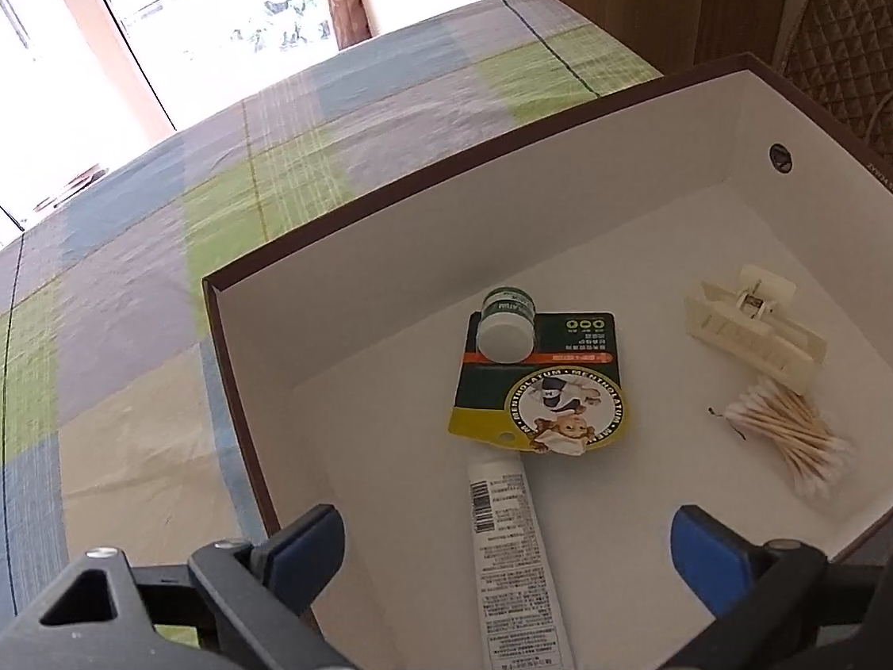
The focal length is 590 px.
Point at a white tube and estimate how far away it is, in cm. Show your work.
Position in the image: (517, 571)
Endpoints: (475, 576), (547, 559)
Size in pixels = √((547 − 475)² + (576 − 559)²) = 74 px
Physical size ≈ 3.7 cm
Depth = focal length × physical size / size in pixels = 590 × 3.7 / 74 = 29.5 cm
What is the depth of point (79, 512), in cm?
33.1
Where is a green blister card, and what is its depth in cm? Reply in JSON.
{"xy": [549, 392], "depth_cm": 32.1}
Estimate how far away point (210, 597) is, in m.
0.078
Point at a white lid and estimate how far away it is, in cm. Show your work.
Position in the image: (507, 335)
Endpoints: (477, 337), (533, 337)
Size in pixels = 533 − 477 = 56 px
Physical size ≈ 3.1 cm
Depth = focal length × physical size / size in pixels = 590 × 3.1 / 56 = 32.7 cm
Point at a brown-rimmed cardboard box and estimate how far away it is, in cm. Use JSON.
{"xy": [378, 198], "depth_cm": 27.8}
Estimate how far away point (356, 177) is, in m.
0.446
